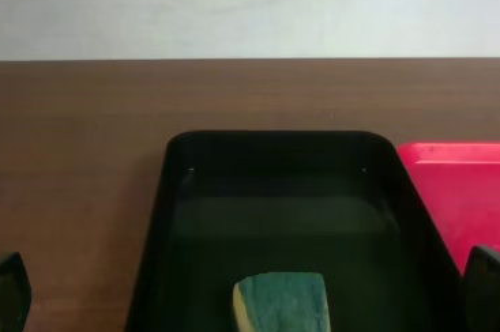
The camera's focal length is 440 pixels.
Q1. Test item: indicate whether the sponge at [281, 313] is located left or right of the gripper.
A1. right

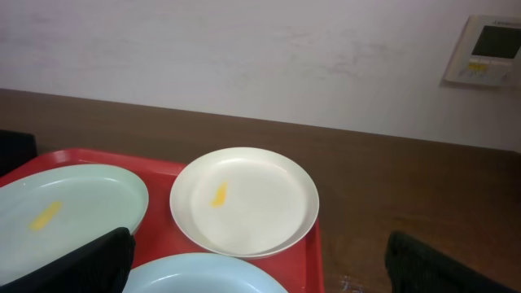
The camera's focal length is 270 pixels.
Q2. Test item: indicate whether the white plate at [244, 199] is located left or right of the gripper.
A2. left

